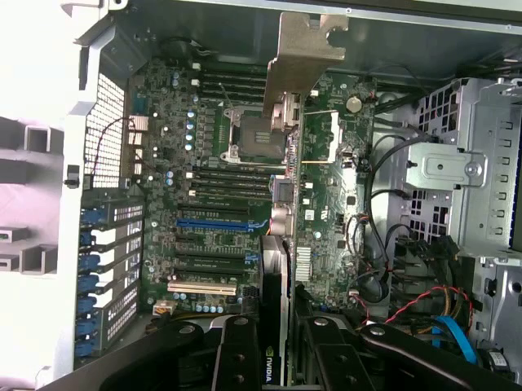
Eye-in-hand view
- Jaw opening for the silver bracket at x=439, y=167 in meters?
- 0.047 m
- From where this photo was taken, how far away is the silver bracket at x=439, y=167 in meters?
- 0.337 m
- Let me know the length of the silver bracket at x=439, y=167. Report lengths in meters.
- 0.082 m
